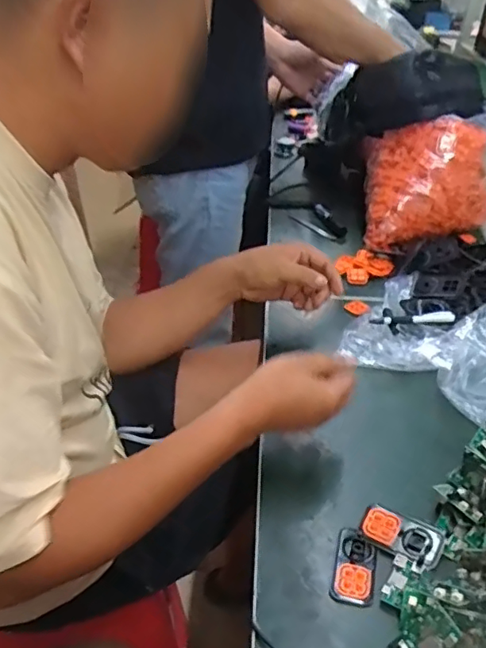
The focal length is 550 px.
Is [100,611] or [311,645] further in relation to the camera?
[100,611]

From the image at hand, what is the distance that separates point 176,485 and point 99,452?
0.182 m

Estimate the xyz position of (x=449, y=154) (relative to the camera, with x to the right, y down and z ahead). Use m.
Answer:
(0.332, -0.259, 0.925)

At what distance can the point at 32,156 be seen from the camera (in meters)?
0.521

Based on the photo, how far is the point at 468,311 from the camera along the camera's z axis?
0.770 metres

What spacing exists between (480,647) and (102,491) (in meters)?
0.324

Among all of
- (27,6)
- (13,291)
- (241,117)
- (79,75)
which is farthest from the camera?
(241,117)

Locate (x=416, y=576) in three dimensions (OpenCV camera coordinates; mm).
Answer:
(153, 221, 442)

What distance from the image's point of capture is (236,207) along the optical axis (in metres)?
1.137

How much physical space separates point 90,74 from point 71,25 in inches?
1.87

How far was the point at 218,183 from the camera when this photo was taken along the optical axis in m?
1.079

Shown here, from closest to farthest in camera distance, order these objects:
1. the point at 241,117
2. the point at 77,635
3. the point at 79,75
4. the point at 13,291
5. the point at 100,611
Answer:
1. the point at 13,291
2. the point at 79,75
3. the point at 100,611
4. the point at 77,635
5. the point at 241,117

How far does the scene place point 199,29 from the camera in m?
0.542

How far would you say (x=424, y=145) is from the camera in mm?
937

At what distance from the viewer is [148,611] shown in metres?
0.845

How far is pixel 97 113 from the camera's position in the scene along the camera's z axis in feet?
1.744

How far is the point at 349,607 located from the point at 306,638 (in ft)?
0.156

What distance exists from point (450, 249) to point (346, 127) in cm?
37.1

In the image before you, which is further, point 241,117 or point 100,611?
point 241,117

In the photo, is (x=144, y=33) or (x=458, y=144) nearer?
(x=144, y=33)

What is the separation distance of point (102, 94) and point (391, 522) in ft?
1.490

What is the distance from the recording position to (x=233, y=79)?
1.011 m

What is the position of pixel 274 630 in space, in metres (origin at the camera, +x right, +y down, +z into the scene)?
(0.025, 0.253, 0.412)
